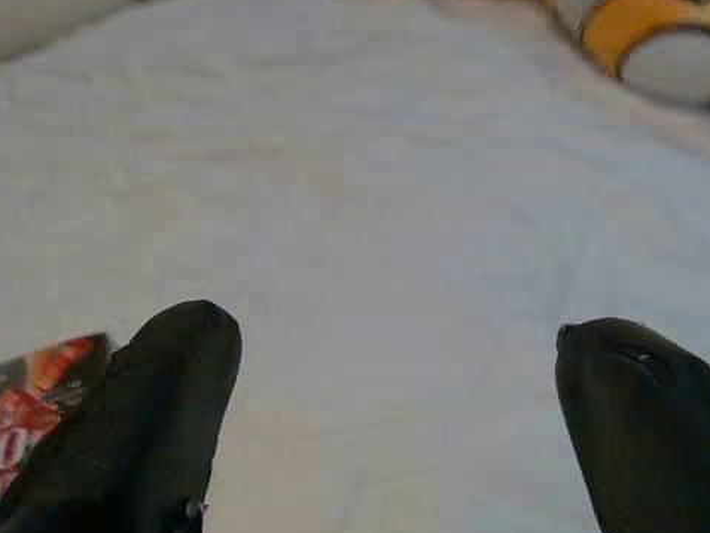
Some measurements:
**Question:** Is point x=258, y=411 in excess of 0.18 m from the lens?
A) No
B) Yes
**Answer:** B)

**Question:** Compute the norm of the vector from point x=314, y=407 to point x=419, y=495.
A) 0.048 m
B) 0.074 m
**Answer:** B)

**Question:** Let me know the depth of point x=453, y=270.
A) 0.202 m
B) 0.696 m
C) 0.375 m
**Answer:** C)

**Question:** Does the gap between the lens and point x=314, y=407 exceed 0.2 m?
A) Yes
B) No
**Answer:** A)

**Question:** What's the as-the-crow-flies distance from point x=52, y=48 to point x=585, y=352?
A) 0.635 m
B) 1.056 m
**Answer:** B)

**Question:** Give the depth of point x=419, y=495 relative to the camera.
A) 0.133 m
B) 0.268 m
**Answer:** B)

